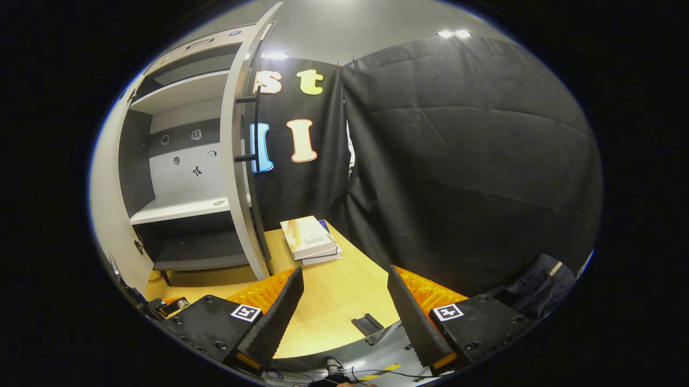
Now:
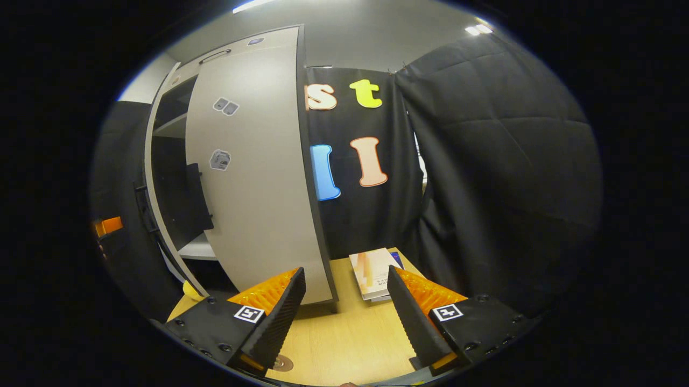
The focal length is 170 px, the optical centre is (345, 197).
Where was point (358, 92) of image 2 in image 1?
[303, 80]
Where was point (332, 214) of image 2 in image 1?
[265, 186]
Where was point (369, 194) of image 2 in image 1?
[300, 169]
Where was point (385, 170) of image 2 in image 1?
[316, 148]
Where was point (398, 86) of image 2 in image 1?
[341, 77]
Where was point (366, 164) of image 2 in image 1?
[298, 142]
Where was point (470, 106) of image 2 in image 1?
[398, 97]
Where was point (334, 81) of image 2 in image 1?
[284, 69]
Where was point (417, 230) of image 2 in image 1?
[344, 204]
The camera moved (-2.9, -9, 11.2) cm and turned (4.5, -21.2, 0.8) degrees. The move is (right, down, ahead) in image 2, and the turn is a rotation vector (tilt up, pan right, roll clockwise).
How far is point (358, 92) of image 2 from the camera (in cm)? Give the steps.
Match in image 1: (303, 80)
Lens distortion: too large to triangulate
Estimated depth ≈ 87.0 cm
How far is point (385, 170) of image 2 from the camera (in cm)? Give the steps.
Match in image 1: (316, 148)
Lens distortion: too large to triangulate
Estimated depth ≈ 96.1 cm
